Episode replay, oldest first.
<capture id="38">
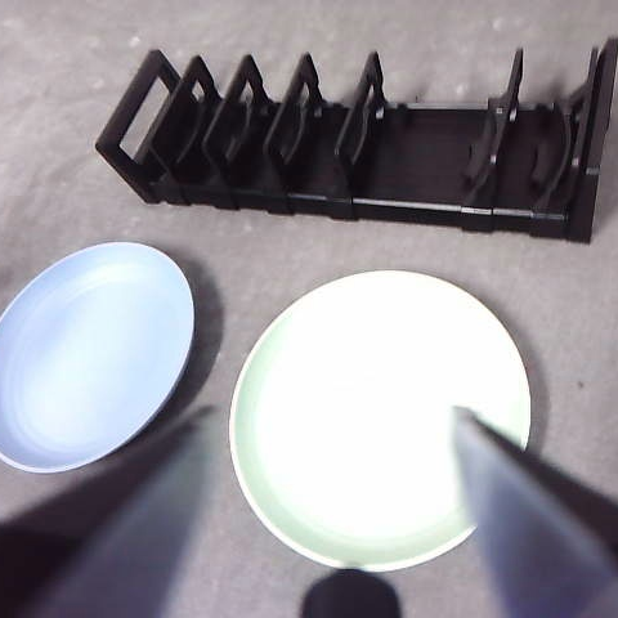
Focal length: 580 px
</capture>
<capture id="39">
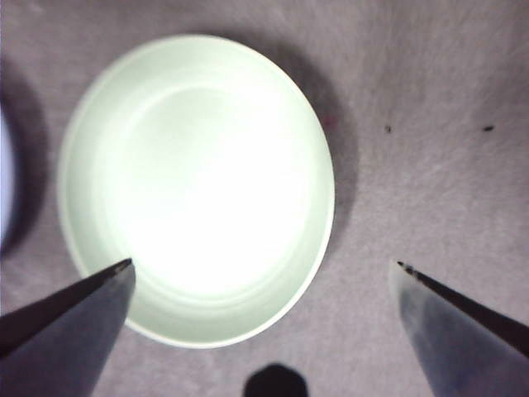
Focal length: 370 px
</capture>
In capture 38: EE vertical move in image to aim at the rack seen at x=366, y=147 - up
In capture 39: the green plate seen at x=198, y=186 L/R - left
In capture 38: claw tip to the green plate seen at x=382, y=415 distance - 0.28 meters
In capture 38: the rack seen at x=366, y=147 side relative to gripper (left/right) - right
